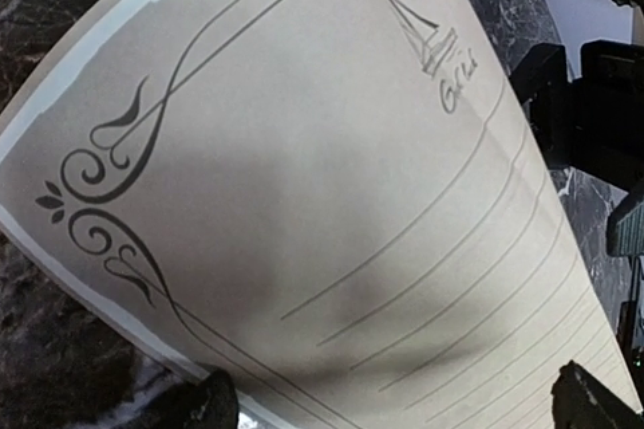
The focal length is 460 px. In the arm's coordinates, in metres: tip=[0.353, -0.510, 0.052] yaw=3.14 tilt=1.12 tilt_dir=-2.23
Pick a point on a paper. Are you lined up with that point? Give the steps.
Paper: at (271, 160)
Going straight down, the gripper lands at: (356, 391)
Gap right in the picture: about -0.037 m
Gap up in the picture: about 0.046 m
Picture right, in the arm's axes = (cos(yaw), sin(yaw)) = (cos(3.14), sin(3.14)) = (-1.000, 0.002)
Picture up, in the arm's axes = (-sin(yaw), cos(yaw)) = (-0.002, -1.000)
Move = gap right * picture right + gap up * picture up = -0.037 * (-1.000, 0.002) + 0.046 * (-0.002, -1.000) = (0.037, -0.046) m
Goal = tip + move = (0.353, -0.510) + (0.037, -0.046) = (0.390, -0.556) m
Distance to move = sqrt(0.037^2 + (-0.046)^2) = 0.059 m
Lined up (within 0.02 m)? 0.059 >= 0.02, so no
